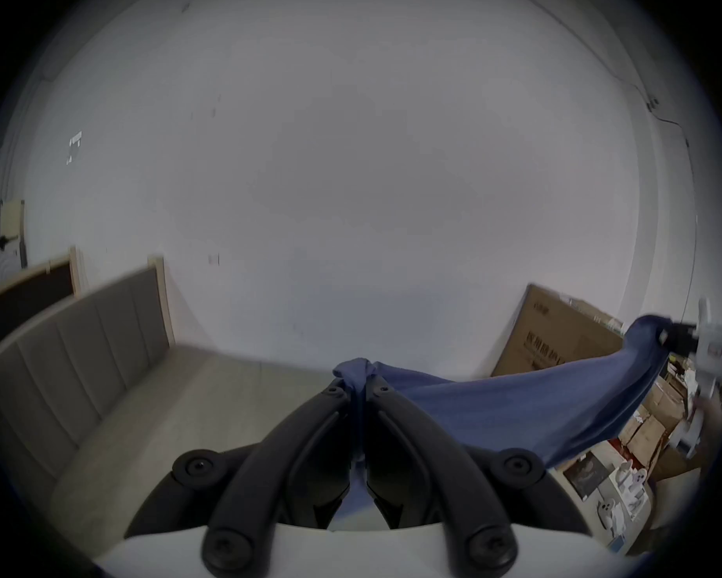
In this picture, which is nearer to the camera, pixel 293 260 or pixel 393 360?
pixel 293 260

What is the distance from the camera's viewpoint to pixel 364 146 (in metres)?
0.605

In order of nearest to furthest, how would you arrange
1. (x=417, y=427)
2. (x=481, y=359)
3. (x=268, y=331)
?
(x=417, y=427) < (x=268, y=331) < (x=481, y=359)

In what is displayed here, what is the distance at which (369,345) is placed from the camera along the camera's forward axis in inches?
32.74

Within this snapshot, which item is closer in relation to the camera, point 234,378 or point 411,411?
point 411,411

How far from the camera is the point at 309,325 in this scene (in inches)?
31.05

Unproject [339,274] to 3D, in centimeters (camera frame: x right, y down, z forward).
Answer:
(-7.0, -4.9, 73.5)

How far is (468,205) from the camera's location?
2.245ft

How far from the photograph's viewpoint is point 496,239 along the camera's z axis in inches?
28.74

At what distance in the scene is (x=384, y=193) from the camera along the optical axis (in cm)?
65.8

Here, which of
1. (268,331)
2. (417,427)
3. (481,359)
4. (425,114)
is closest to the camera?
(417,427)

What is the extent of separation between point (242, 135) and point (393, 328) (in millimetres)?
874

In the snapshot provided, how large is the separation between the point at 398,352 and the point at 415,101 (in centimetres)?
92.4

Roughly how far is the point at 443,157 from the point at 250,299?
83.5 centimetres

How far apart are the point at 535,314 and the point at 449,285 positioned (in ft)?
1.322

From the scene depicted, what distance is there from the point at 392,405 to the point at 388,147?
2.386ft

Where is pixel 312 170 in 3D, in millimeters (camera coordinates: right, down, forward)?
(-150, -368, 619)

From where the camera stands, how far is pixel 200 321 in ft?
2.485

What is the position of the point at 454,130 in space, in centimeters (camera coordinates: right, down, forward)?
(32.1, -54.0, 59.4)

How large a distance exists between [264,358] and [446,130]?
1.072m

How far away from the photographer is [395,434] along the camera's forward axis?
0.222 ft

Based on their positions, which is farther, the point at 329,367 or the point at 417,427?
the point at 329,367

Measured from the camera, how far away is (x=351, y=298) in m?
0.765
